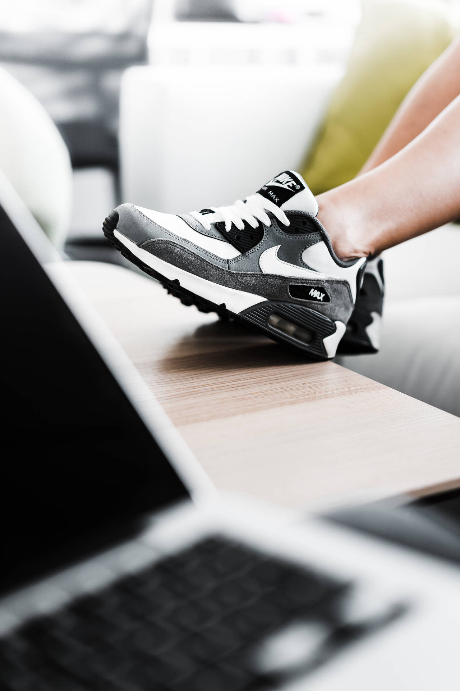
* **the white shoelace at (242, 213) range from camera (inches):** 37.8
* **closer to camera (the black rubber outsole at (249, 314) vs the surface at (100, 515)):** surface at (100, 515)
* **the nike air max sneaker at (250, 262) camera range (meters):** 0.937
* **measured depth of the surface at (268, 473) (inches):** 27.6
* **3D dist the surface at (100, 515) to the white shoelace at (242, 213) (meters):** 0.470
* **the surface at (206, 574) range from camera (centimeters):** 58.7
